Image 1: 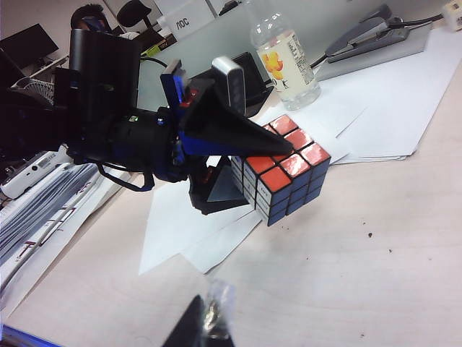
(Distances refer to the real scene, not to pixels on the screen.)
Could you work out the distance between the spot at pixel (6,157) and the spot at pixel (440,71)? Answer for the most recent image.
47.5cm
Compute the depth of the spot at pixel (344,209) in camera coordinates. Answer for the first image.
31.6cm
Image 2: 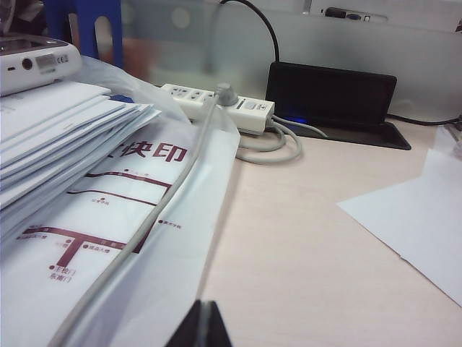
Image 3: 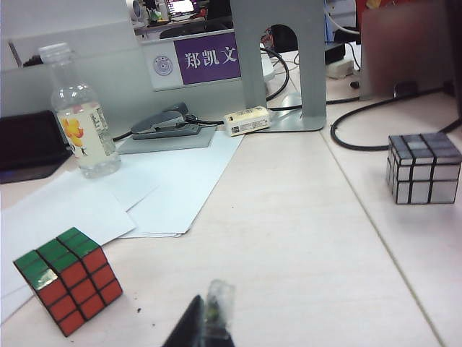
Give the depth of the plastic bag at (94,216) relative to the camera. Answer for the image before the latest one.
29.8cm
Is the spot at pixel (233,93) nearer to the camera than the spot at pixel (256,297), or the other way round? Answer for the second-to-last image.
the spot at pixel (256,297)
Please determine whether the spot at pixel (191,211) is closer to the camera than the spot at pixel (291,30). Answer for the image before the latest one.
yes
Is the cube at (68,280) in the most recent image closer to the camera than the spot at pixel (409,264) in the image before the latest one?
yes
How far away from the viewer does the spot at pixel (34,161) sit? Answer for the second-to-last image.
28.7cm
